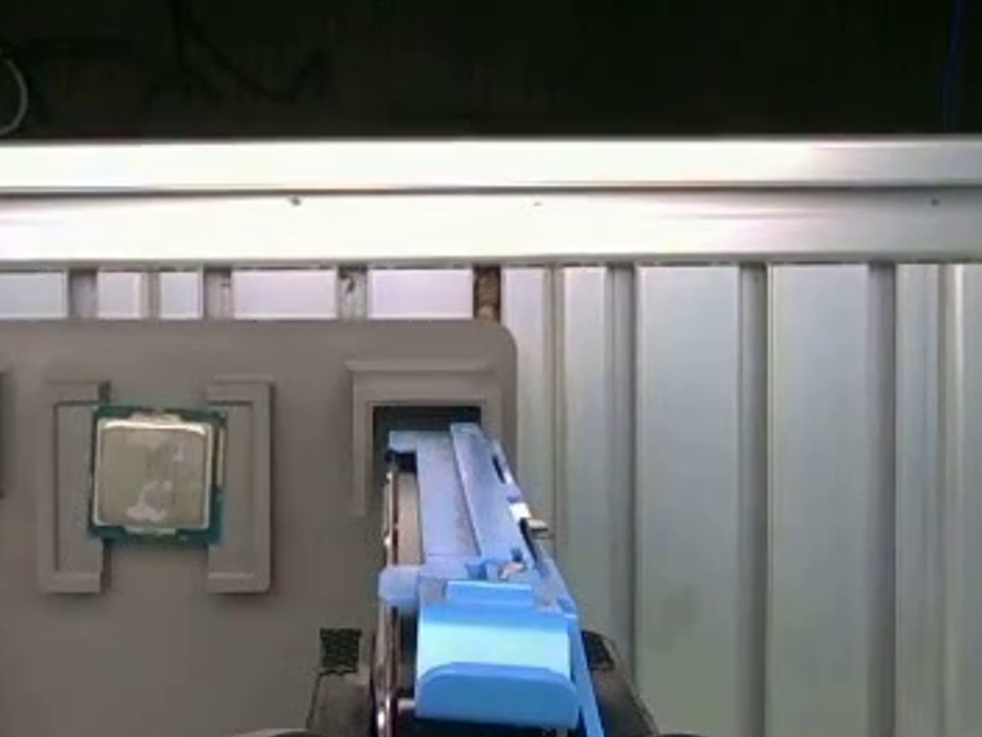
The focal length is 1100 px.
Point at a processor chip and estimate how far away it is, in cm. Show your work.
Pixel: (159, 460)
Edges: (94, 471), (221, 477)
Size in pixels = sqrt((221 - 94)^2 + (477 - 471)^2) = 127 px
Real size: about 3.6 cm
Depth = focal length * real size / size in pixels = 1100 * 3.6 / 127 = 31.2 cm
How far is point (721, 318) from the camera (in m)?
0.331
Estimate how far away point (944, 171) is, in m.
0.330
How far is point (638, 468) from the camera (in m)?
0.330
